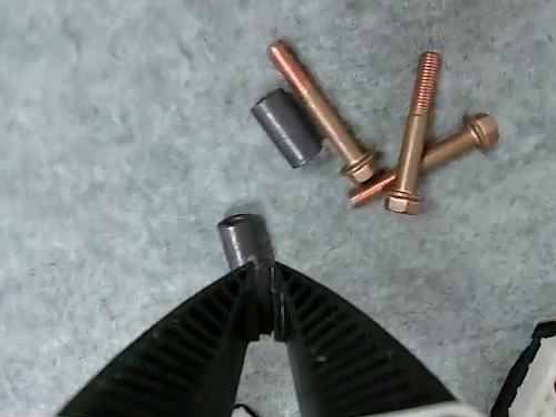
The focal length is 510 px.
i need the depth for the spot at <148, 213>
24.5 cm

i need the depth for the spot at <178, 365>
9.0 cm

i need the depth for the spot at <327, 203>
24.7 cm

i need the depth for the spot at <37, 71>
22.5 cm

